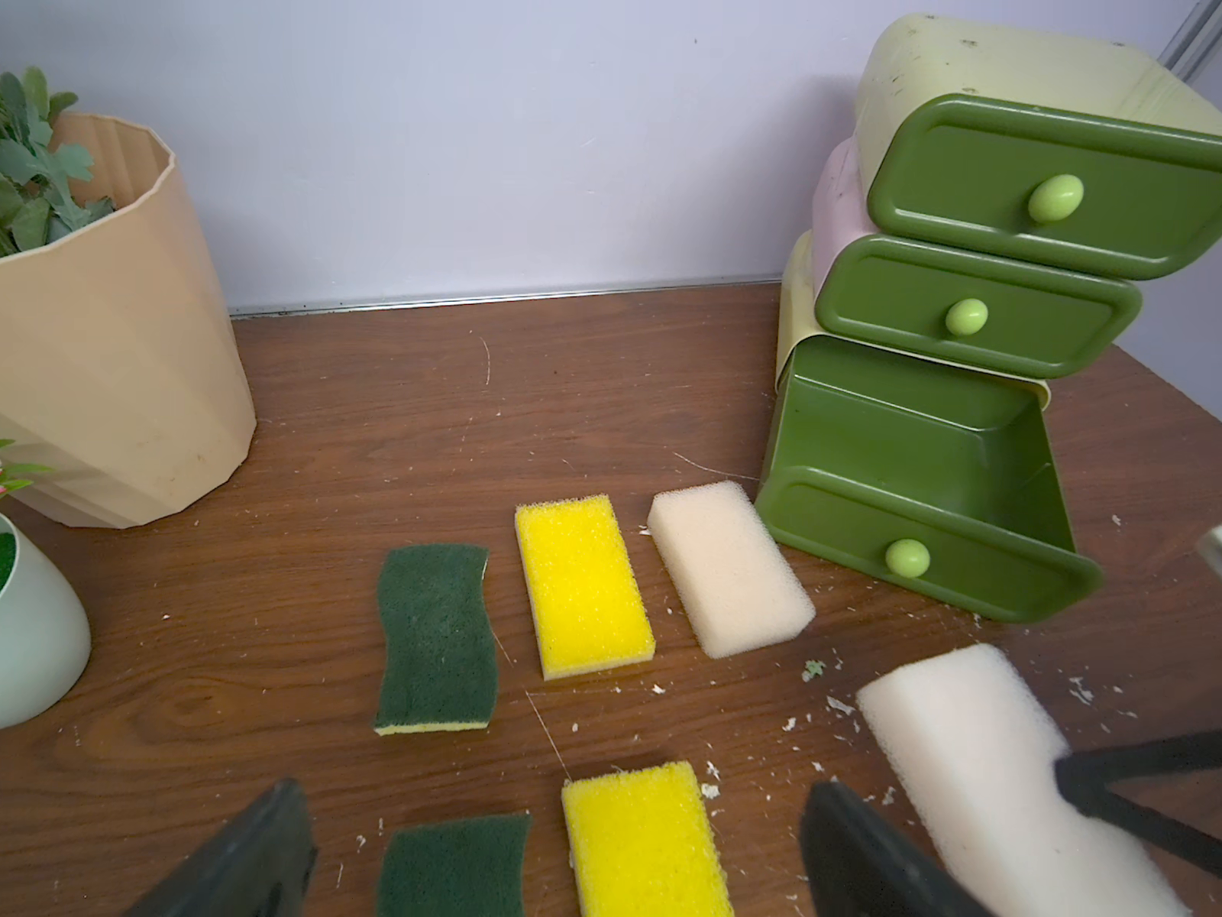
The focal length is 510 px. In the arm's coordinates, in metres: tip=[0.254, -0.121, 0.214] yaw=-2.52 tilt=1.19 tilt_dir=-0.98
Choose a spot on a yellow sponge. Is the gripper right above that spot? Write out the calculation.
Yellow sponge: at (594, 632)
Where the gripper would land: (517, 899)
Error right in the image: about 0.042 m
Error up in the image: about 0.124 m
Image right, in the arm's axes = (cos(yaw), sin(yaw)) = (cos(-2.52), sin(-2.52)) = (-0.813, -0.582)
Image up, in the arm's axes = (-sin(yaw), cos(yaw)) = (0.582, -0.813)
Move = error right * image right + error up * image up = 0.042 * (-0.813, -0.582) + 0.124 * (0.582, -0.813) = (0.038, -0.125) m
Goal = tip + move = (0.254, -0.121) + (0.038, -0.125) = (0.292, -0.246) m
Distance to move = sqrt(0.038^2 + (-0.125)^2) = 0.131 m
Lined up (within 0.02 m)? 0.131 >= 0.02, so no
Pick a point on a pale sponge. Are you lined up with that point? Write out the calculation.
Pale sponge: at (742, 594)
Where the gripper would land: (517, 899)
Error right in the image: about 0.139 m
Error up in the image: about 0.149 m
Image right, in the arm's axes = (cos(yaw), sin(yaw)) = (cos(-2.52), sin(-2.52)) = (-0.813, -0.582)
Image up, in the arm's axes = (-sin(yaw), cos(yaw)) = (0.582, -0.813)
Move = error right * image right + error up * image up = 0.139 * (-0.813, -0.582) + 0.149 * (0.582, -0.813) = (-0.026, -0.202) m
Goal = tip + move = (0.254, -0.121) + (-0.026, -0.202) = (0.228, -0.323) m
Distance to move = sqrt((-0.026)^2 + (-0.202)^2) = 0.204 m
Lined up (within 0.02 m)? 0.204 >= 0.02, so no
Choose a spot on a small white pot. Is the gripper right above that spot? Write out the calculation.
Small white pot: at (14, 663)
Where the gripper would land: (517, 899)
Error right in the image: about -0.257 m
Error up in the image: about 0.084 m
Image right, in the arm's axes = (cos(yaw), sin(yaw)) = (cos(-2.52), sin(-2.52)) = (-0.813, -0.582)
Image up, in the arm's axes = (-sin(yaw), cos(yaw)) = (0.582, -0.813)
Move = error right * image right + error up * image up = -0.257 * (-0.813, -0.582) + 0.084 * (0.582, -0.813) = (0.258, 0.081) m
Goal = tip + move = (0.254, -0.121) + (0.258, 0.081) = (0.512, -0.040) m
Distance to move = sqrt(0.258^2 + 0.081^2) = 0.270 m
Lined up (within 0.02 m)? 0.270 >= 0.02, so no
